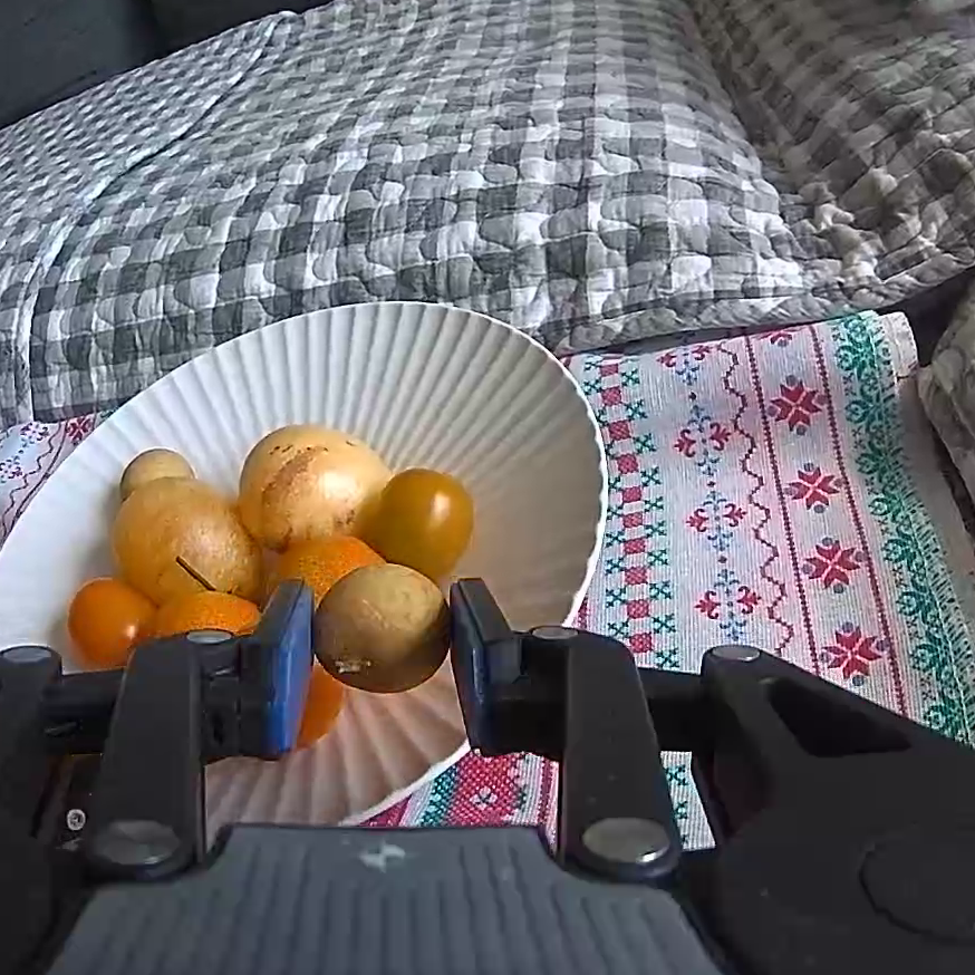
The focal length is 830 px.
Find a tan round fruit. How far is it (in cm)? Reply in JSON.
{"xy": [383, 617], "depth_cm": 12.9}
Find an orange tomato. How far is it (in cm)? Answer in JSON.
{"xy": [109, 617], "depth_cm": 23.2}
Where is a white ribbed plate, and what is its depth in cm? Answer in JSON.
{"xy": [438, 386], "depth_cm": 27.7}
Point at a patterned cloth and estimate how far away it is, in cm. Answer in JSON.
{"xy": [519, 140], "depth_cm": 34.4}
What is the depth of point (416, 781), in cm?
16.2
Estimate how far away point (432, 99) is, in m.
0.411
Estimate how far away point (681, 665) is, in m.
0.197
